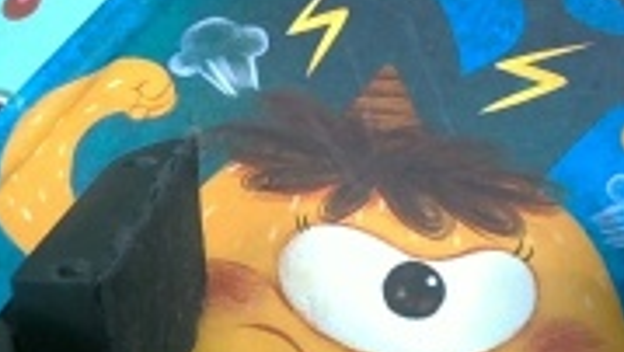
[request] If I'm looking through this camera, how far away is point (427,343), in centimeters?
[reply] 10.2
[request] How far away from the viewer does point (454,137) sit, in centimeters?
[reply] 11.7
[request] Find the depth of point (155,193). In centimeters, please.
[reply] 7.9
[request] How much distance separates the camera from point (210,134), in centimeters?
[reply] 12.0
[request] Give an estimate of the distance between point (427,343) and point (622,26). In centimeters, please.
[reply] 6.5
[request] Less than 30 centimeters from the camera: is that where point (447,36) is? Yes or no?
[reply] Yes.
